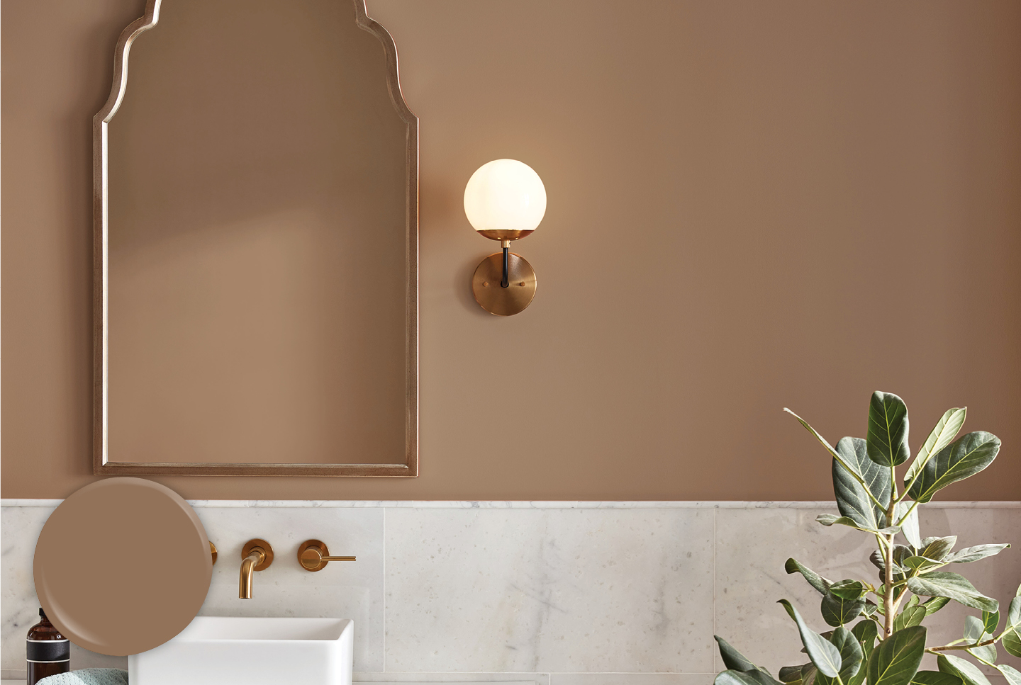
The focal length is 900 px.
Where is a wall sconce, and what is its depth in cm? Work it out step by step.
Location: (503, 222)
Opposite edges: (503, 314), (505, 159)
Apparent span = √((505 − 503)² + (314 − 159)²) = 155 px
Actual span ≈ 28.2 cm
Depth = focal length × actual span / apparent span = 900 × 28.2 / 155 = 163.7 cm
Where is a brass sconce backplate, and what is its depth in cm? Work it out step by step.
Location: (498, 292)
Opposite edges: (472, 290), (534, 280)
Apparent span = √((534 − 472)² + (290 − 280)²) = 63 px
Actual span ≈ 12.0 cm
Depth = focal length × actual span / apparent span = 900 × 12.0 / 63 = 171.4 cm
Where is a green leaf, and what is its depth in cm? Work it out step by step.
Location: (956, 464)
Opposite edges: (910, 494), (995, 436)
Apparent span = √((995 − 910)² + (494 − 436)²) = 103 px
Actual span ≈ 16.2 cm
Depth = focal length × actual span / apparent span = 900 × 16.2 / 103 = 141.6 cm
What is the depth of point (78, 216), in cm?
173.6
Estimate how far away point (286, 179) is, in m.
1.717
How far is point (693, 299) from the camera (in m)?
1.733
